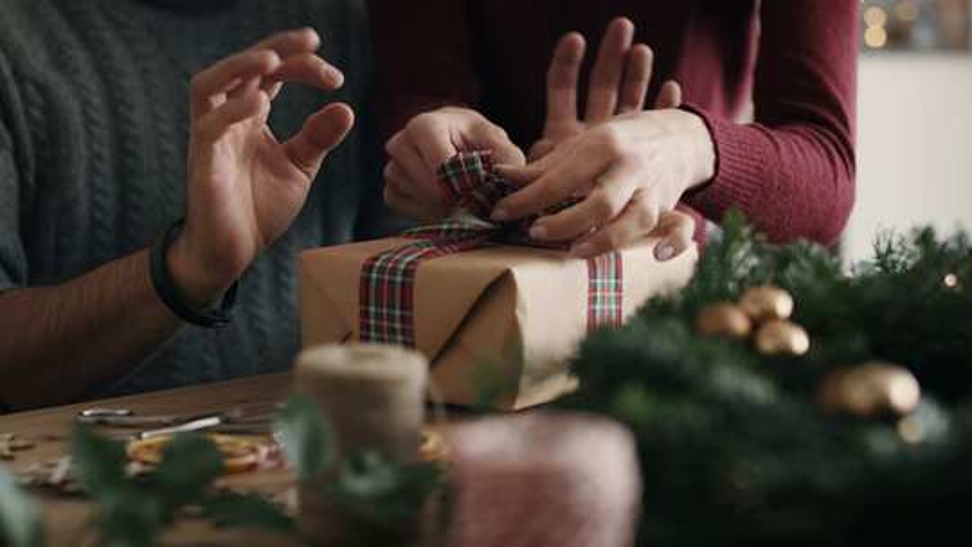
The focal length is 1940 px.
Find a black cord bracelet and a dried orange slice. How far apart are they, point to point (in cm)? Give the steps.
Black cord bracelet: pixel (175, 294), depth ≈ 149.6 cm
Dried orange slice: pixel (224, 443), depth ≈ 120.1 cm
Offset in the image plane ≈ 11.8 cm
Depth offset = 149.6 − 120.1 = 29.5 cm
Straight-line distance = √(offset in the image plane² + depth offset²) = √(11.8² + 29.5²) = 31.8 cm
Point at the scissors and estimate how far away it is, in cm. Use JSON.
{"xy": [177, 420], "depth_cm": 129.4}
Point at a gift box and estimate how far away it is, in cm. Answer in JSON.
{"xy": [479, 299], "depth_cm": 129.5}
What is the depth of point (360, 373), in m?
0.998
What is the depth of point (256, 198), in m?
1.523
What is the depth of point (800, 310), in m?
1.152
